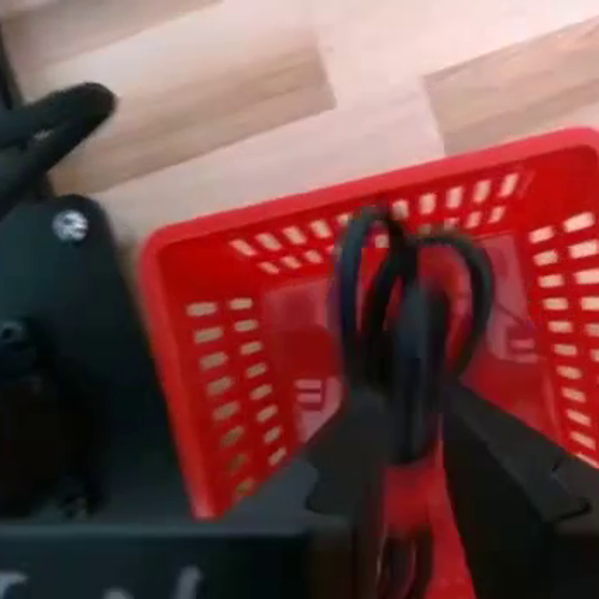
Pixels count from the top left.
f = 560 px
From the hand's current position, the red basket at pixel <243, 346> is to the left.
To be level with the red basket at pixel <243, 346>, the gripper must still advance 61 mm.
